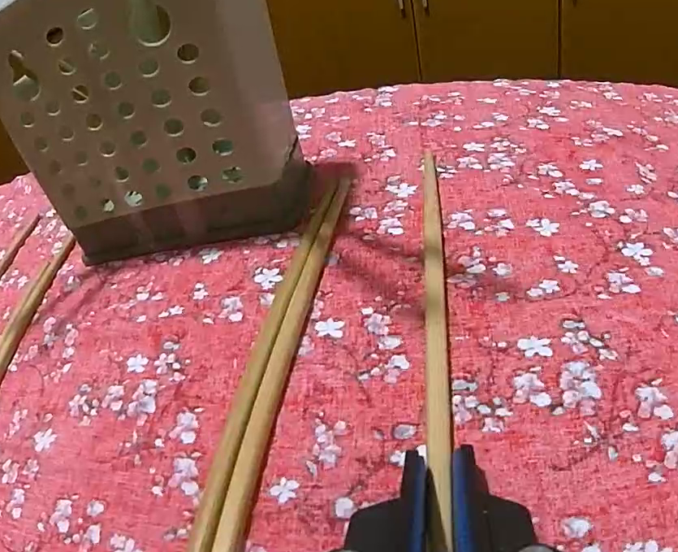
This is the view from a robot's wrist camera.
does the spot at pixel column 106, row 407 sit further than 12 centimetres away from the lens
Yep.

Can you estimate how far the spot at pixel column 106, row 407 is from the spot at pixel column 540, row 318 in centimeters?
15.7 centimetres.

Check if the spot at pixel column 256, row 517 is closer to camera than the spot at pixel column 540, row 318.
Yep.

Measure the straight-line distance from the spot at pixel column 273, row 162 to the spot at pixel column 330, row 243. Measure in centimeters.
4.2 centimetres.

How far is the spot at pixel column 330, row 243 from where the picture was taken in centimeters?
20.5 centimetres.

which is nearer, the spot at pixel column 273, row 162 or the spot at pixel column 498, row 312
The spot at pixel column 498, row 312.

